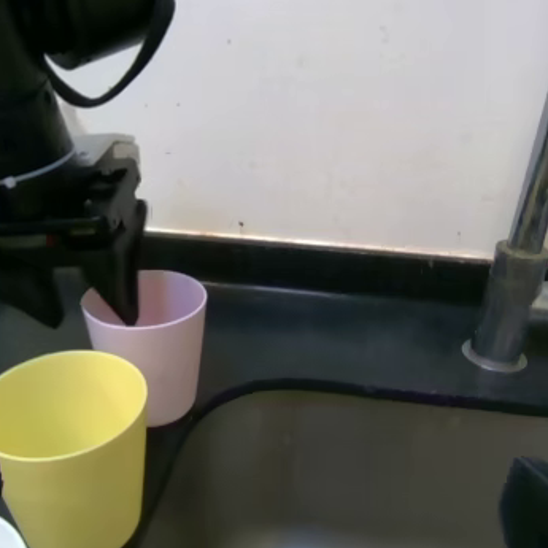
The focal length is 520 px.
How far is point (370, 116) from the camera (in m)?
0.439
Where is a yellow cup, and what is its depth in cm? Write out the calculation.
Position in the image: (59, 407)
Edge pixels: (36, 360), (124, 543)
Span in pixels = √((124 - 36)² + (543 - 360)²) = 203 px
Real span ≈ 9.9 cm
Depth = focal length × real span / span in pixels = 520 × 9.9 / 203 = 25.4 cm
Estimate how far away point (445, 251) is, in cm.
48.2
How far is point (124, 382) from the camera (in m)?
0.259
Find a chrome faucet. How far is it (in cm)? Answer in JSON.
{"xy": [518, 301], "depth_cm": 37.0}
